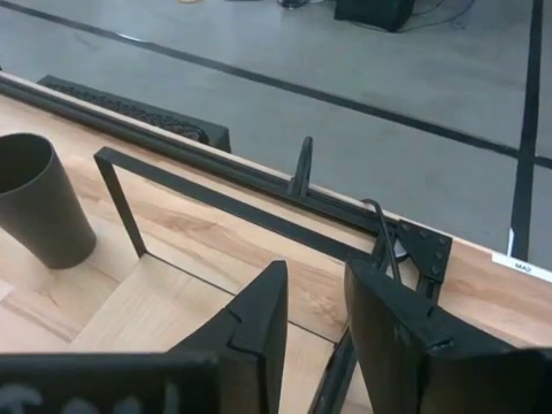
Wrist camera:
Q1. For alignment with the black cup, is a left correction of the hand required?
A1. yep

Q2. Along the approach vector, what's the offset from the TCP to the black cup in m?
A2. 0.248 meters

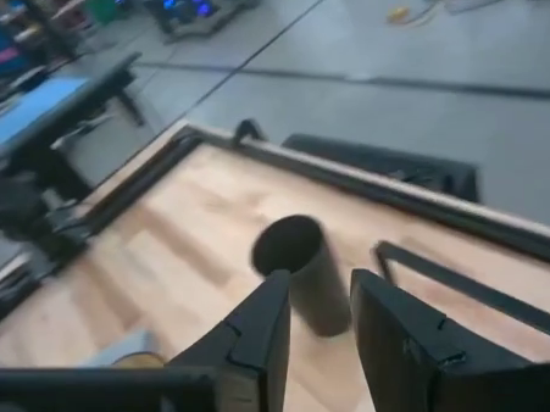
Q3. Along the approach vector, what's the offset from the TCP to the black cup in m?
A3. 0.286 meters

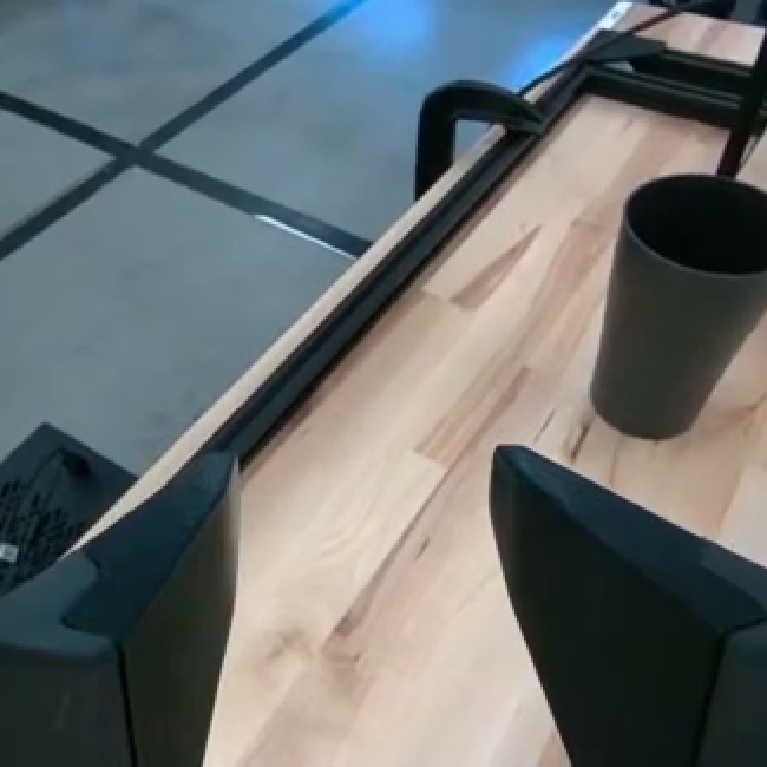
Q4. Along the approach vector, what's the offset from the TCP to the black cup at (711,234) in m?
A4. 0.293 meters

